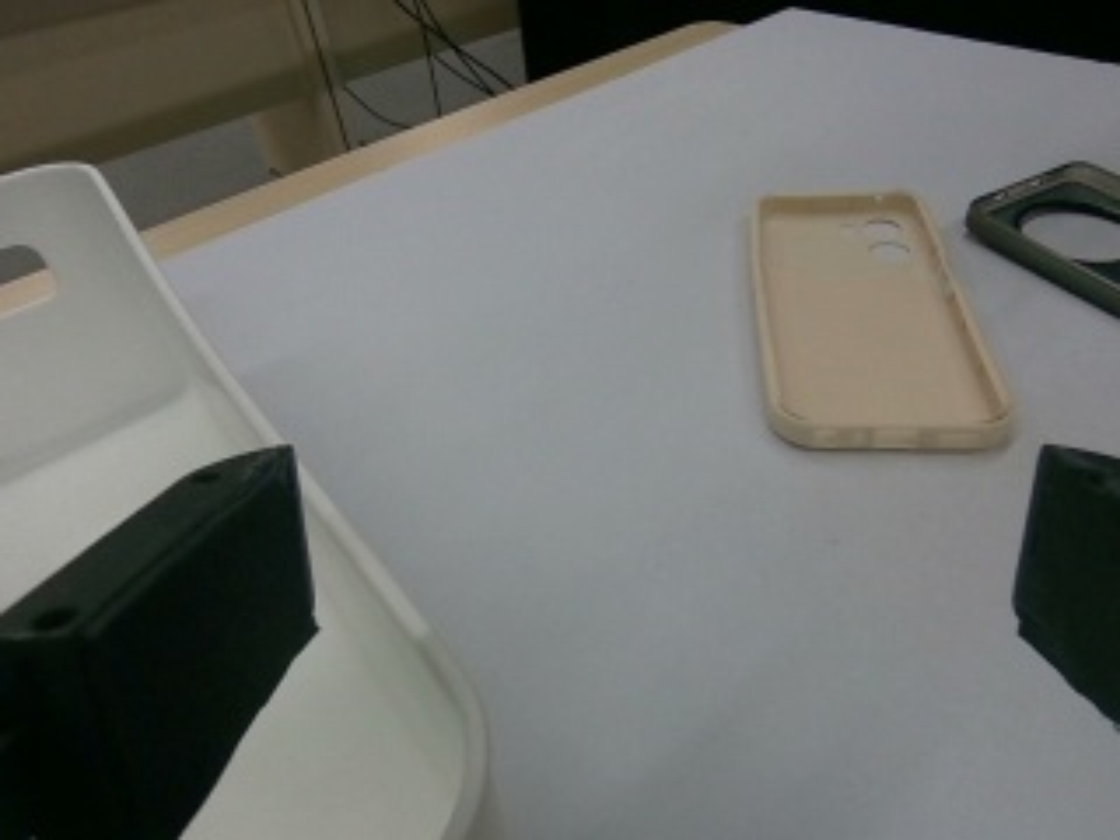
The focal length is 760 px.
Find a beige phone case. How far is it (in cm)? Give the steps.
Location: (876, 323)
Opposite edges: (757, 322), (974, 322)
Apparent size = 974 - 757 = 217 px
Real size ≈ 8.6 cm
Depth = focal length · real size / apparent size = 760 · 8.6 / 217 = 30.1 cm
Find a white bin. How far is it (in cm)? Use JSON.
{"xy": [33, 369], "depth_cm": 26.2}
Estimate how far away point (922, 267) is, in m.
0.343
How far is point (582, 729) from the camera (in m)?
0.196
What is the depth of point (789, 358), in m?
0.302
